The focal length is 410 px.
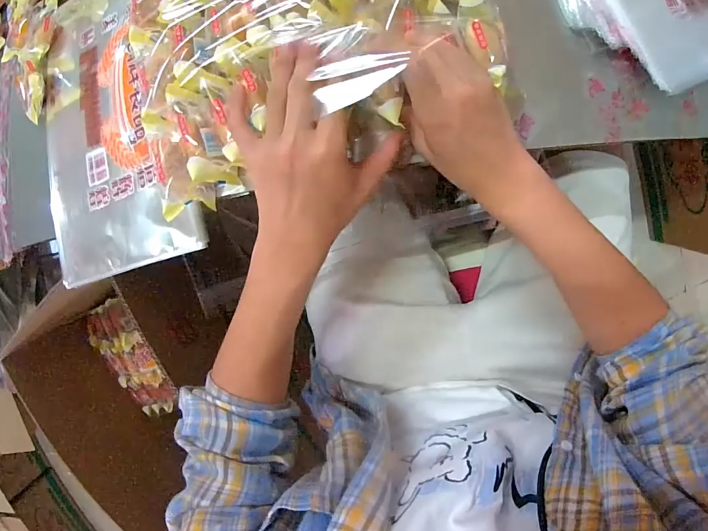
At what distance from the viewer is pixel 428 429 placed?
388mm

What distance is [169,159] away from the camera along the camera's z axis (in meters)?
0.35

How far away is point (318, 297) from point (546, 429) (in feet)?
0.98

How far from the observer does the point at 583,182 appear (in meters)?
0.41

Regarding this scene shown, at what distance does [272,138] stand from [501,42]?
0.20 m

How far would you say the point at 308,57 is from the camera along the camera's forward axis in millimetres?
275

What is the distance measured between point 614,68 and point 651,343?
11.06 inches

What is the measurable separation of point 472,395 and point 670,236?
81.8 centimetres

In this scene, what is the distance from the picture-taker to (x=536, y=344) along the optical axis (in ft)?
1.36

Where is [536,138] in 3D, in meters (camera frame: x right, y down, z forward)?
(0.172, -0.121, 0.344)

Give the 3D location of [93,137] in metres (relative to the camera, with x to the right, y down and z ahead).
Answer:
(-0.322, -0.148, 0.398)

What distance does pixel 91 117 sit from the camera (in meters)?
0.40

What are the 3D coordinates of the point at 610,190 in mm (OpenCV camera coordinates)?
(305, -89, 408)

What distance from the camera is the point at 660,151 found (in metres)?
0.78

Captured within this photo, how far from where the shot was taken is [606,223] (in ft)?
1.35

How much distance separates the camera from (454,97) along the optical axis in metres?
0.26

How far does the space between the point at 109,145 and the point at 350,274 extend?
1.080ft

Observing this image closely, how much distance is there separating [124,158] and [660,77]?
573mm
